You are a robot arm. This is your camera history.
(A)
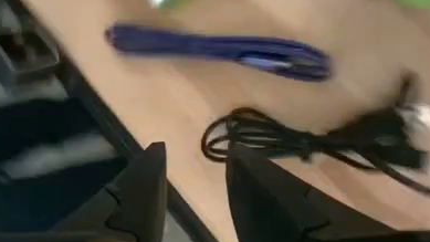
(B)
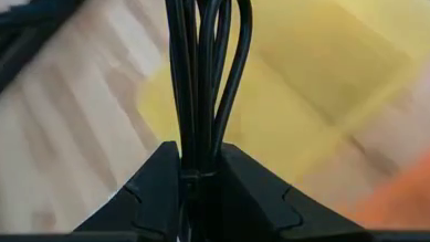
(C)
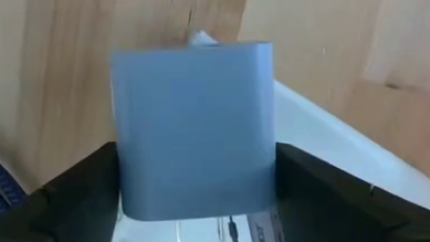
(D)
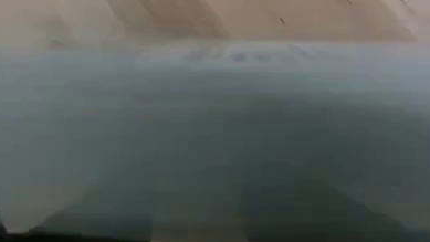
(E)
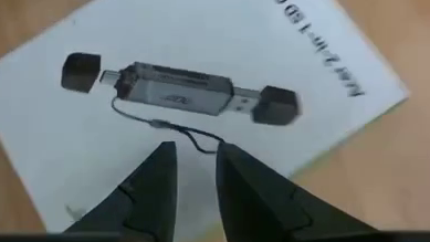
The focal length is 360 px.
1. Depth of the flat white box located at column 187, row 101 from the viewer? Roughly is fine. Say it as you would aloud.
eleven centimetres
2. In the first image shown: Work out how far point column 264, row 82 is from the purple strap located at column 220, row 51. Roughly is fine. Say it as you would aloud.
three centimetres
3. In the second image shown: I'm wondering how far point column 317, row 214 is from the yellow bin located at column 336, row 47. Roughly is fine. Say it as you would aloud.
twenty-six centimetres
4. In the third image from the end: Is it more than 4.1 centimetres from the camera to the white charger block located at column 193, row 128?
yes
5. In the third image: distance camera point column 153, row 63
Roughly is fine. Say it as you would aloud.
nine centimetres
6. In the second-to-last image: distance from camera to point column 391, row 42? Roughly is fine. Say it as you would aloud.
ten centimetres
